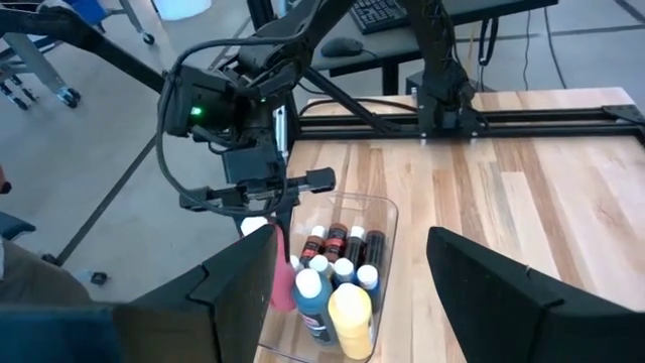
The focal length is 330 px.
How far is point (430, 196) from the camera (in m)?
0.640
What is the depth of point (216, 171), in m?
2.039
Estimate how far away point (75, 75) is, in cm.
340.5
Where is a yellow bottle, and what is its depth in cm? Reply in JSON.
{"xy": [350, 304], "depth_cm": 35.3}
